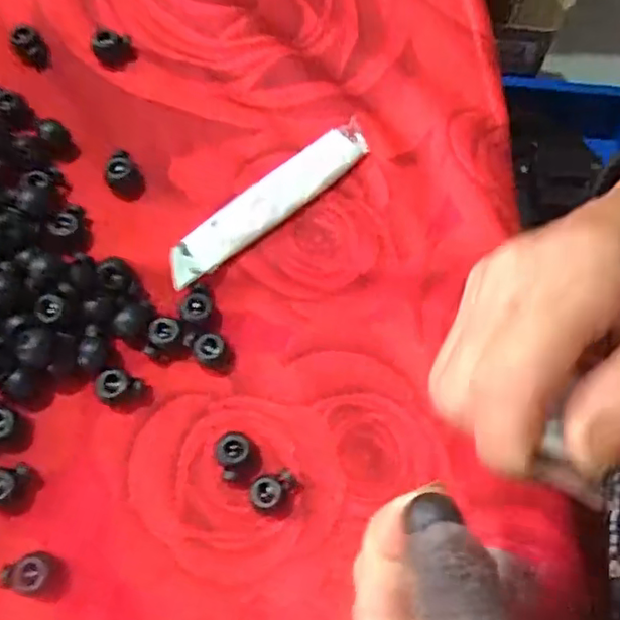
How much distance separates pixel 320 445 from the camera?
250mm

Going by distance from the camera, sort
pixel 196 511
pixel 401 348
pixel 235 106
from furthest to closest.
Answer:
pixel 235 106 → pixel 401 348 → pixel 196 511

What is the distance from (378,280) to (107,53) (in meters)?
0.177

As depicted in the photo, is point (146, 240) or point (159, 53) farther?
point (159, 53)

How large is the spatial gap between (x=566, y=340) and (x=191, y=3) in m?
0.260

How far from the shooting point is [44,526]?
23.6 centimetres

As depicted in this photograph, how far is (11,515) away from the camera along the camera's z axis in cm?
23.5

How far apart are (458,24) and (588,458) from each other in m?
0.247

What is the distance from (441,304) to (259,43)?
0.159 meters

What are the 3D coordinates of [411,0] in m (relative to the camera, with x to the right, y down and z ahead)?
(0.053, -0.162, 0.330)

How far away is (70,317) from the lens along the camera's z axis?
0.833 ft

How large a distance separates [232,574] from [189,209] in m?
0.157

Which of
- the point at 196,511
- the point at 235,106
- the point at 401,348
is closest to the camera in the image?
the point at 196,511

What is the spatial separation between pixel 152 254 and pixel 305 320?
7.4 cm

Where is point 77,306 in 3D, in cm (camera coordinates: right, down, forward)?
(-9.7, -0.1, 25.6)

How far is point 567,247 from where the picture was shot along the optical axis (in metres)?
0.166

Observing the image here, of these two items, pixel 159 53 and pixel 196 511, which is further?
pixel 159 53

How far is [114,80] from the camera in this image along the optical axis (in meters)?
0.312

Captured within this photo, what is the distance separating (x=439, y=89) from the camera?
1.007 feet

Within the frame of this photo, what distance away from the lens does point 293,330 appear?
27.0cm

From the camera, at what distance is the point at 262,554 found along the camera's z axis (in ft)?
0.778

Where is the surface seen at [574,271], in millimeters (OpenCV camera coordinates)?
(70, -10, 164)

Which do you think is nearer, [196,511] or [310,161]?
[196,511]
